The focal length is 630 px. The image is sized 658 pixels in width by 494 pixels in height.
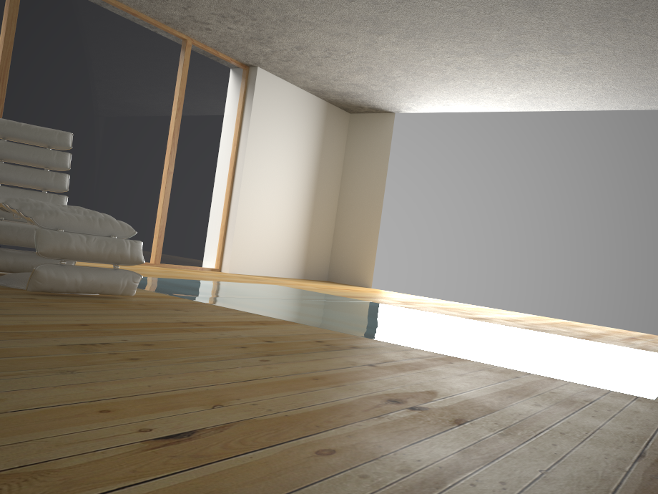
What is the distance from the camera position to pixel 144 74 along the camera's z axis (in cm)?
627

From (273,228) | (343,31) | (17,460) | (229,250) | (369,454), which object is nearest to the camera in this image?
(17,460)

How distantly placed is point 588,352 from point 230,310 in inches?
83.8

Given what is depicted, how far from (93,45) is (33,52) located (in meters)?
0.60

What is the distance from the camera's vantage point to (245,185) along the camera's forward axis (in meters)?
7.47

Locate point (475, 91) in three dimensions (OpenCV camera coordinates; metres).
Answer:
(1.68, -1.77, 7.25)

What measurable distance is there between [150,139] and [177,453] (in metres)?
5.78

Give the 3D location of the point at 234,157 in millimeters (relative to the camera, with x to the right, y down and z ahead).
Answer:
(-1117, -1050, 7453)

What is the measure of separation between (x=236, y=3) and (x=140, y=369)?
4650 millimetres

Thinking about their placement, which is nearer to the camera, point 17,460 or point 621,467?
point 17,460

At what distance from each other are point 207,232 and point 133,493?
6.49 m

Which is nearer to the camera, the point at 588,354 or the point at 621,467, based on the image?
the point at 621,467

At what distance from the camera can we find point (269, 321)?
313 cm

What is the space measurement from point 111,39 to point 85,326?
14.8ft

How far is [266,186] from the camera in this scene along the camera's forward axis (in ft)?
25.5

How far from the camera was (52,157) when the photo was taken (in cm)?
427

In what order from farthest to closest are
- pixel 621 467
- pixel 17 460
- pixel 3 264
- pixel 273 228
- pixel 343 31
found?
pixel 273 228 > pixel 343 31 > pixel 3 264 > pixel 621 467 > pixel 17 460

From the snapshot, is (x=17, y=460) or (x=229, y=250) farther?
(x=229, y=250)

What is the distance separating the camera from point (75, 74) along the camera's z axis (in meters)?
5.65

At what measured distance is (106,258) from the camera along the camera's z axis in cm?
309

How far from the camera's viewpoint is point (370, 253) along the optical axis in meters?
8.79

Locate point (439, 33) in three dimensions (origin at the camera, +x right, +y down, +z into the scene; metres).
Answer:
(0.98, -1.90, 5.61)

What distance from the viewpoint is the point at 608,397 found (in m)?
2.23
